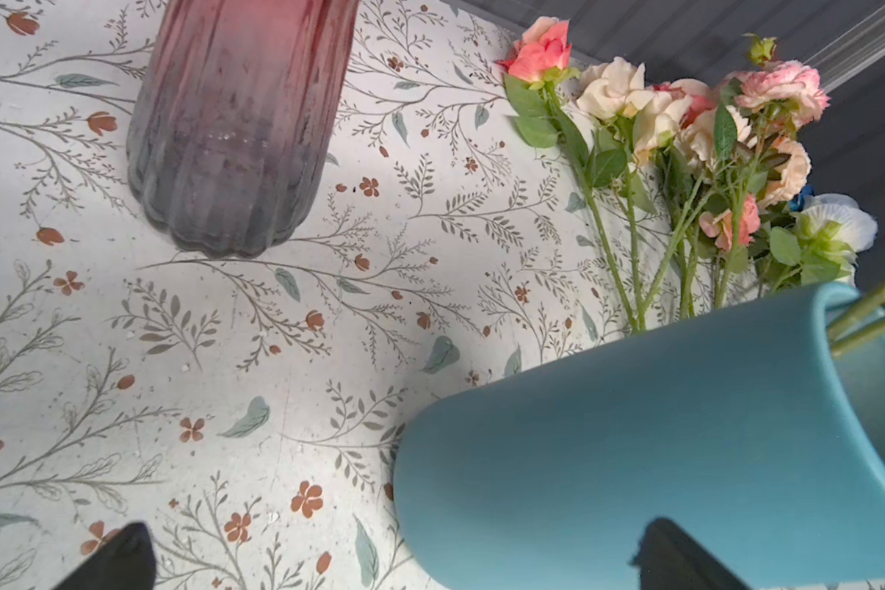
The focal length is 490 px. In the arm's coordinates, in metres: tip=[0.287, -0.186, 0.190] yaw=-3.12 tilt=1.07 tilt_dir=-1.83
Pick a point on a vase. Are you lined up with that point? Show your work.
Vase: pixel (809, 460)
Where the gripper would land, going straight down: (228, 564)
Offset right in the picture ≈ 0.094 m
Offset up in the picture ≈ 0.017 m
Picture right, in the arm's axes = (cos(yaw), sin(yaw)) = (cos(-3.12), sin(-3.12)) = (-1.000, -0.022)
Picture up, in the arm's axes = (-sin(yaw), cos(yaw)) = (0.022, -1.000)
Move = offset right × picture right + offset up × picture up = 0.094 × (-1.000, -0.022) + 0.017 × (0.022, -1.000) = (-0.094, -0.019) m
Goal = tip + move = (0.287, -0.186) + (-0.094, -0.019) = (0.193, -0.205) m
Length of the move = √((-0.094)² + (-0.019)²) = 0.096 m
Lined up (within 0.02 m)? 0.096 ≥ 0.02, so no
